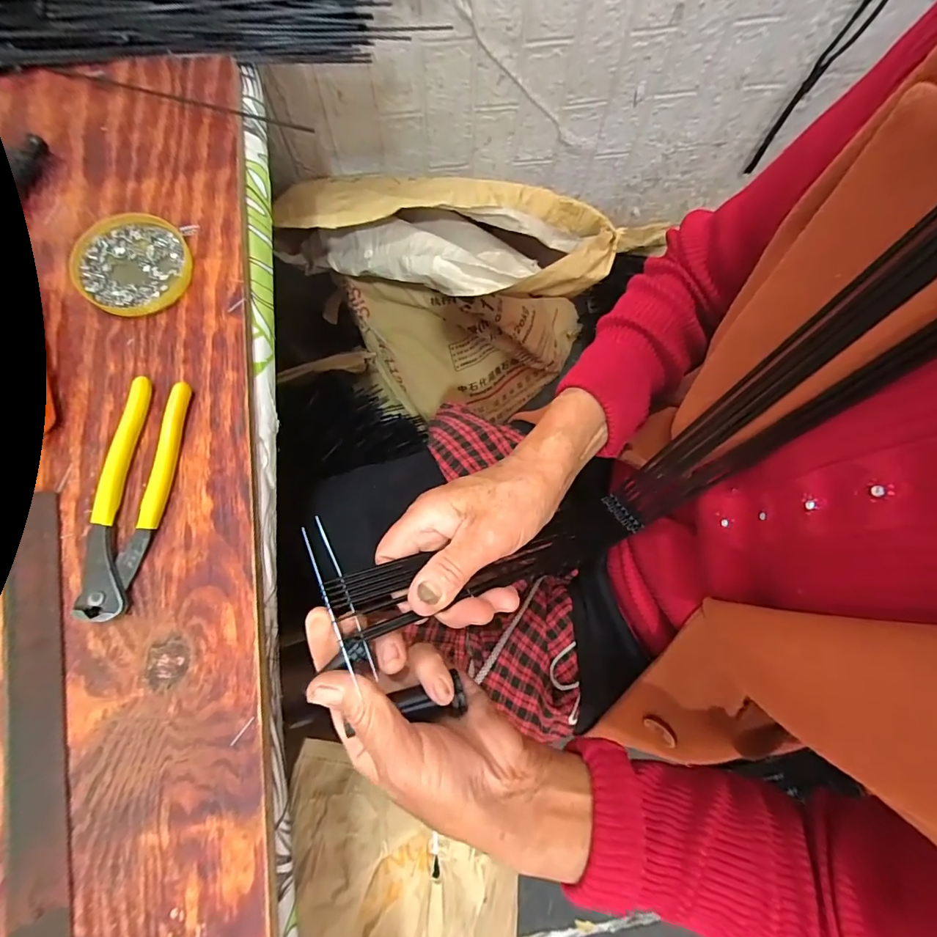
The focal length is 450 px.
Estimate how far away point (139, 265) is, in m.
0.348
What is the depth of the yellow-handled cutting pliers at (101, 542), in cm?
31.2
